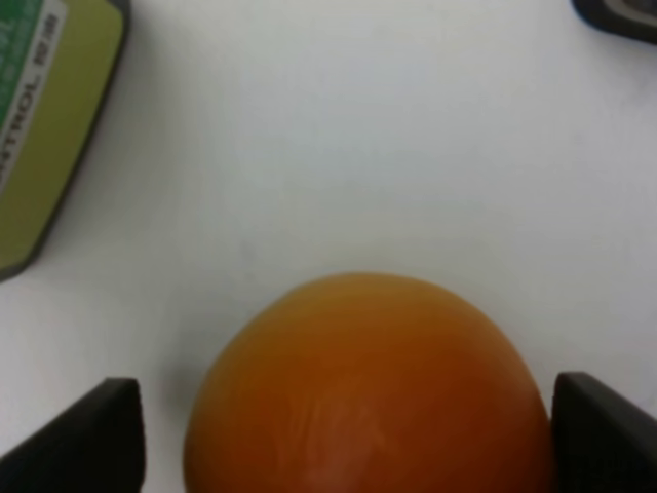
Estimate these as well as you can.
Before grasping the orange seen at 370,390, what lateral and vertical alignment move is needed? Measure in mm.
2 mm to the right; 20 mm up
